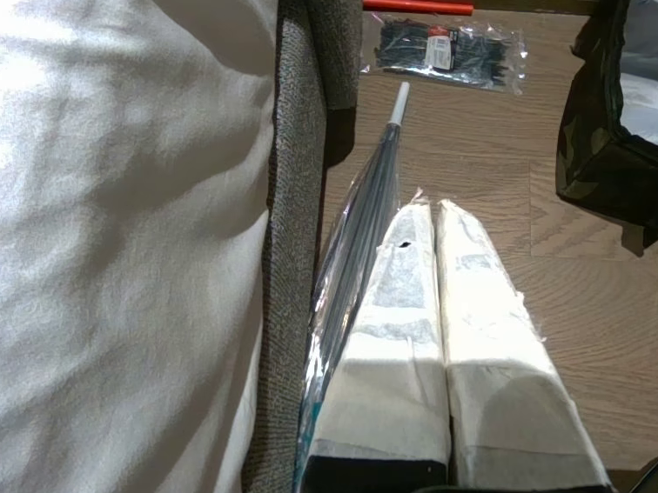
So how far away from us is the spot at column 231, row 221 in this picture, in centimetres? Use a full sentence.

The z-distance from the camera to the spot at column 231, row 221 is 30.4 cm.

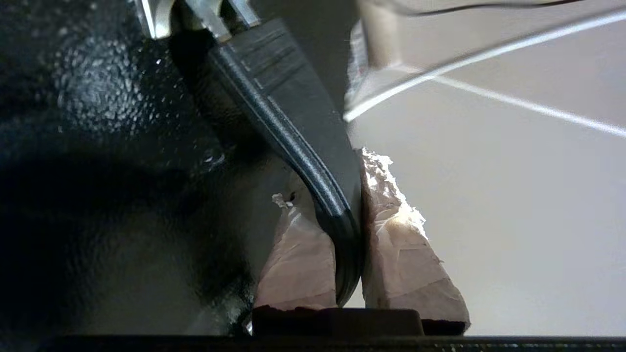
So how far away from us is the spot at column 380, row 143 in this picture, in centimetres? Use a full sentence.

The z-distance from the camera to the spot at column 380, row 143 is 49.1 cm.

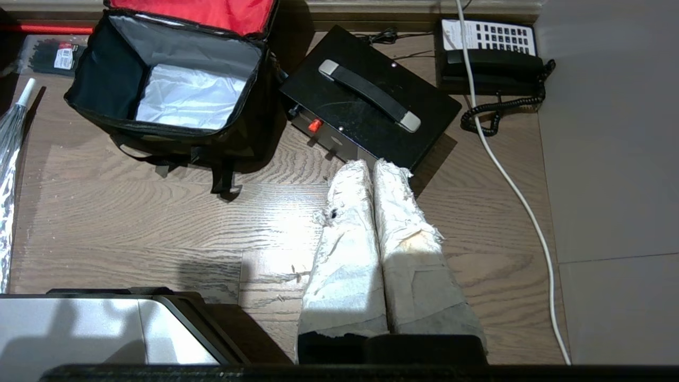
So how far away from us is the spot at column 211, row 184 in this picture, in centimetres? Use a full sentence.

The z-distance from the camera to the spot at column 211, row 184 is 70.0 cm.

